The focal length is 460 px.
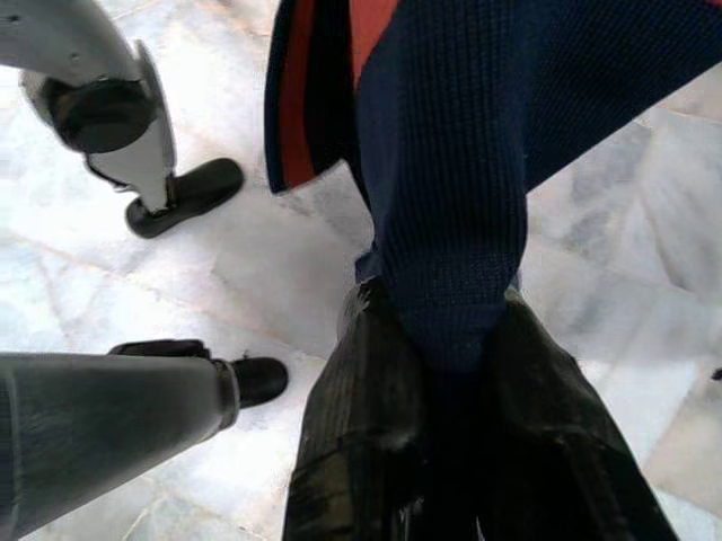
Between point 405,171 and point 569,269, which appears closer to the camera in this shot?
point 405,171

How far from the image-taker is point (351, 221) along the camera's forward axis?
73.8 centimetres

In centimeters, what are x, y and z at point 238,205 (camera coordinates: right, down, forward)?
(-20.1, -9.4, 73.6)

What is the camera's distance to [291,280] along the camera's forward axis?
72.0 cm

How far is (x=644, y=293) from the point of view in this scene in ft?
2.471

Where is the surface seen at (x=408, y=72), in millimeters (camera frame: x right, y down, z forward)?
(6, -25, 60)

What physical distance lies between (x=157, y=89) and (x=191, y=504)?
580 millimetres

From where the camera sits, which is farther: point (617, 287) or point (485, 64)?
point (617, 287)

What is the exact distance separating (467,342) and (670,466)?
0.861 meters

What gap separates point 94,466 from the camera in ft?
0.712

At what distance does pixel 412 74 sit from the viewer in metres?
0.060

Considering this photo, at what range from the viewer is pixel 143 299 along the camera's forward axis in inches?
27.79

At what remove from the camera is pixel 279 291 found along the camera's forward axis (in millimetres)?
716

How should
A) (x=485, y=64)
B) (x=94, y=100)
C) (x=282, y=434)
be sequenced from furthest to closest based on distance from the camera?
1. (x=282, y=434)
2. (x=94, y=100)
3. (x=485, y=64)

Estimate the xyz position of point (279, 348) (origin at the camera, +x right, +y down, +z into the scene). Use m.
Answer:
(-0.129, 0.132, 0.703)

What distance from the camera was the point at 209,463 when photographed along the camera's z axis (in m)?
0.678

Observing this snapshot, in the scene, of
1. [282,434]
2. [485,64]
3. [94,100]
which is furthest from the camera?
[282,434]

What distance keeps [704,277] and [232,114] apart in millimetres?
840

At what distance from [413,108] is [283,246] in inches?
26.77

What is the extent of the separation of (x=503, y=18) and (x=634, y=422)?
83.5 cm

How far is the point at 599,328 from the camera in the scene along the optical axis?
2.431 feet

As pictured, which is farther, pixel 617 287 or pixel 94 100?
pixel 617 287

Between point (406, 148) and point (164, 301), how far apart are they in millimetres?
722
